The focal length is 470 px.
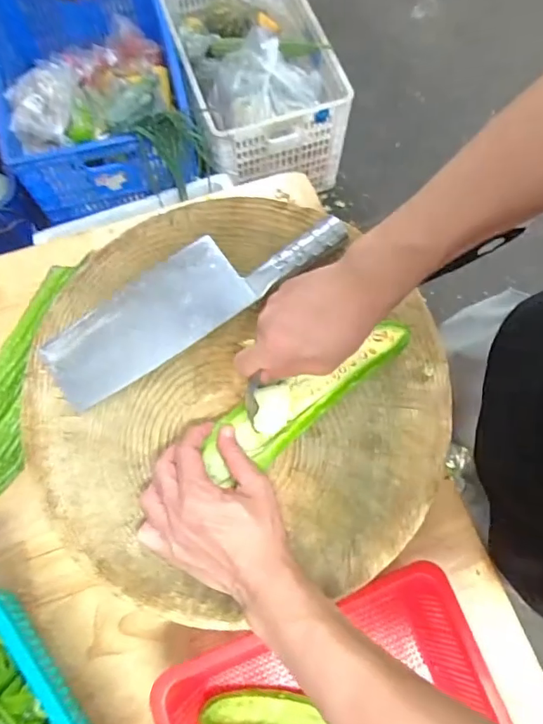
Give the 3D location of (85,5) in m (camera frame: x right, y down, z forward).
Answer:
(-0.592, -1.138, 1.502)

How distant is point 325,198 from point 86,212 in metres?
0.765

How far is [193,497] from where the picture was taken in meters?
0.370

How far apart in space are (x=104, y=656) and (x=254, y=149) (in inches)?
49.14

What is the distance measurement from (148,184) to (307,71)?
59.1 cm

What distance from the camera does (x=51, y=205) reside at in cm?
133.7

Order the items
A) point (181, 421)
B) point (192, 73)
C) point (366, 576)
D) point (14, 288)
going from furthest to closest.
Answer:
1. point (192, 73)
2. point (14, 288)
3. point (181, 421)
4. point (366, 576)

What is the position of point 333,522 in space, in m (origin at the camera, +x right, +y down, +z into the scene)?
(0.056, 0.144, 0.423)

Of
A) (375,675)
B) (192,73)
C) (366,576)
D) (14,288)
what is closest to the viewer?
(375,675)

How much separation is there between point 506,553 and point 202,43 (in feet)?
5.134

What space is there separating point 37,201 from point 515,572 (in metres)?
1.400

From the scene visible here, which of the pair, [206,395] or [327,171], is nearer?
[206,395]

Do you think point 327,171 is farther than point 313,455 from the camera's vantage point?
Yes

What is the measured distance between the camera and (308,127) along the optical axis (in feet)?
4.370

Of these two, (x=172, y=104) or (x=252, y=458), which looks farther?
(x=172, y=104)

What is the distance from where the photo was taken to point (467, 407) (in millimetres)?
599

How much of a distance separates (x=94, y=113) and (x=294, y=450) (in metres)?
1.381

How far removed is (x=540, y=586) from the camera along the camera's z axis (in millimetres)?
460

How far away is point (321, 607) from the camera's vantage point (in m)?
0.329

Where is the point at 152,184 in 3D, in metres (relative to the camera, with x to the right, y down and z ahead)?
(-0.341, -0.508, 1.350)

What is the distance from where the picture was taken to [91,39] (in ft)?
5.178

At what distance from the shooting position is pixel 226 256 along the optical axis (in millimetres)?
492

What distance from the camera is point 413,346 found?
46.7cm
